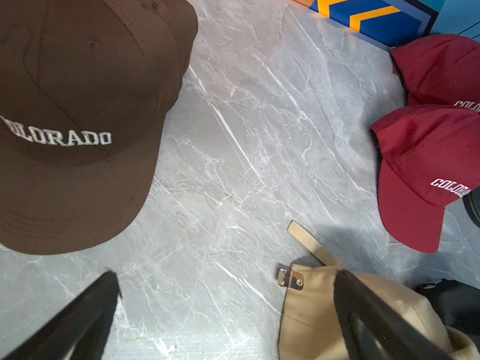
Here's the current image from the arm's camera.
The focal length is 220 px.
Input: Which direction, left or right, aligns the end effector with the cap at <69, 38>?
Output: Left.
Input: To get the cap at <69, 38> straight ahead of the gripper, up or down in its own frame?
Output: Up.
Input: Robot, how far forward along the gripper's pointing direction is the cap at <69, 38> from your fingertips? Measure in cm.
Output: About 10.2 centimeters.
